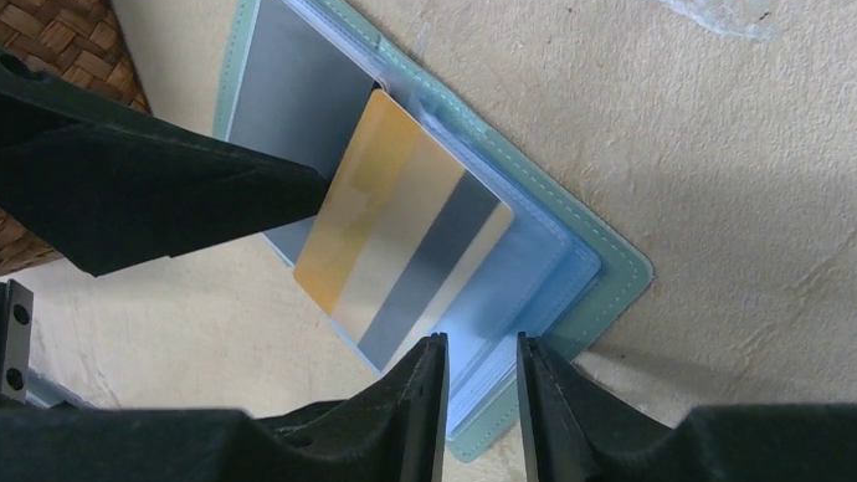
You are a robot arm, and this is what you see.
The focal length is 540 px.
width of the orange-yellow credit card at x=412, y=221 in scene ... 5.5 cm
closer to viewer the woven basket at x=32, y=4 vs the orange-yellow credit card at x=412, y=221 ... the orange-yellow credit card
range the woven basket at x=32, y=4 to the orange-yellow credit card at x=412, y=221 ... 18.5 cm
